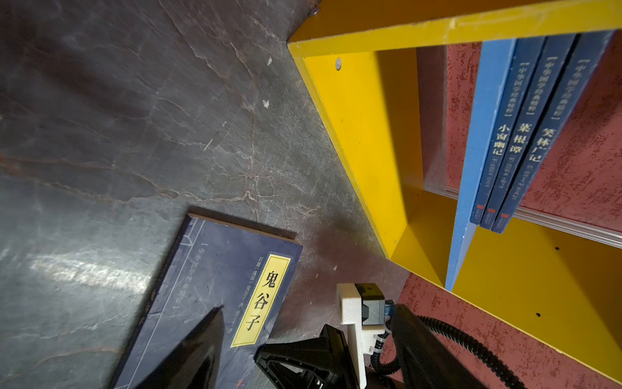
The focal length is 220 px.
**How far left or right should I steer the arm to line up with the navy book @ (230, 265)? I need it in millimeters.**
left 65

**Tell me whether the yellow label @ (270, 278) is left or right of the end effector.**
left

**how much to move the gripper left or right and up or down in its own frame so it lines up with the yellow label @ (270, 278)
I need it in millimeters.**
left 36 and down 85

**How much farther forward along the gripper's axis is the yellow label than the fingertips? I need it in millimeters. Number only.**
102

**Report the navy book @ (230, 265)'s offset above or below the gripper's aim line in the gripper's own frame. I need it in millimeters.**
down 47

